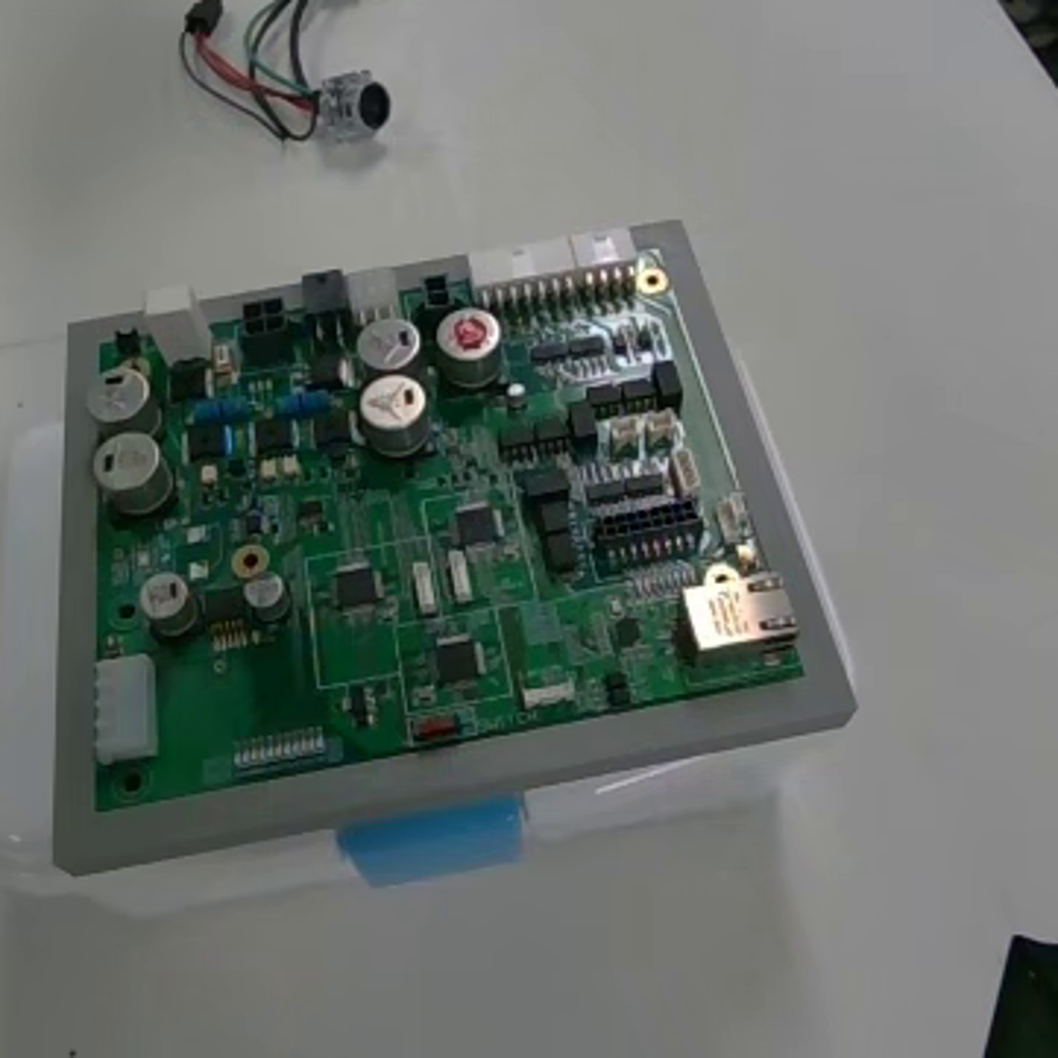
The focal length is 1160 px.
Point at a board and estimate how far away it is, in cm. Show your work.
Location: (359, 646)
Endpoints: (97, 575), (724, 450)
Apparent span = √((724 − 97)² + (575 − 450)²) = 639 px
Actual span ≈ 16.9 cm
Distance = focal length × actual span / apparent span = 1160 × 16.9 / 639 = 30.7 cm
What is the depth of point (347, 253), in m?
0.557
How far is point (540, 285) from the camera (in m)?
0.339
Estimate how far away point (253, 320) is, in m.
0.336
